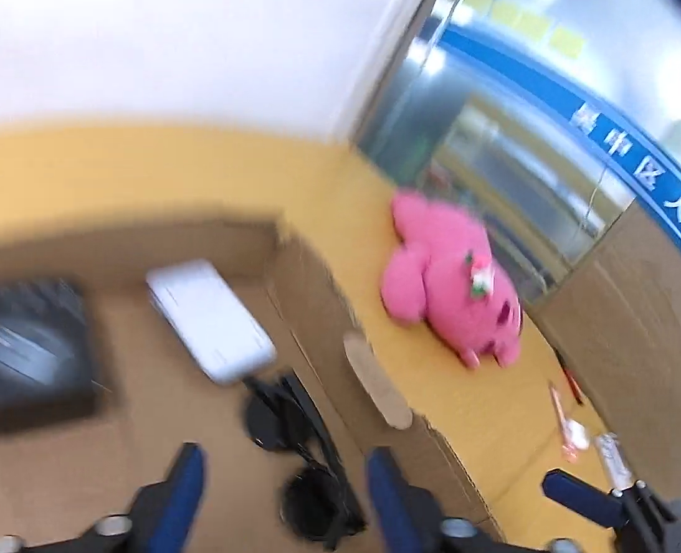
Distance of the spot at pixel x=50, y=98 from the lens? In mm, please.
Approximately 486 millimeters.

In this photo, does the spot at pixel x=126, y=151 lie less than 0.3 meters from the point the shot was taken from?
No.

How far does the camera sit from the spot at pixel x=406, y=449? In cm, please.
Approximately 25.3 centimeters.

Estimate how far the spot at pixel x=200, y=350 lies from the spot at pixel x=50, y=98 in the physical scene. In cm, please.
Approximately 60.2 centimeters.

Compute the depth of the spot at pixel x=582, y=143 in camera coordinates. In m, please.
Approximately 0.595 meters.

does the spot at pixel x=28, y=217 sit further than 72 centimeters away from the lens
No.

